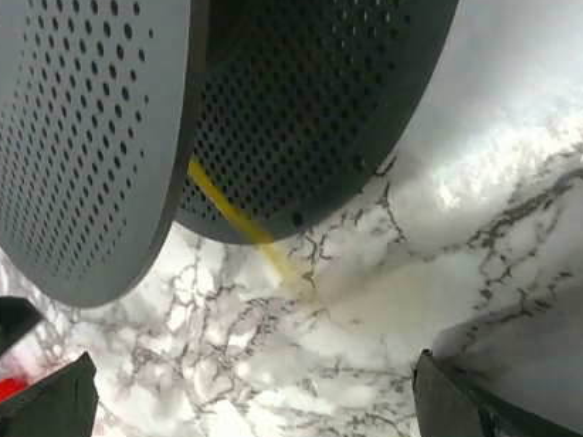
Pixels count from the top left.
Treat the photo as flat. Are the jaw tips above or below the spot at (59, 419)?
above

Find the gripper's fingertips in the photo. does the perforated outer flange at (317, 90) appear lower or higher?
higher

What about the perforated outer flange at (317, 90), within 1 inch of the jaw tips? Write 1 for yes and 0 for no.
0

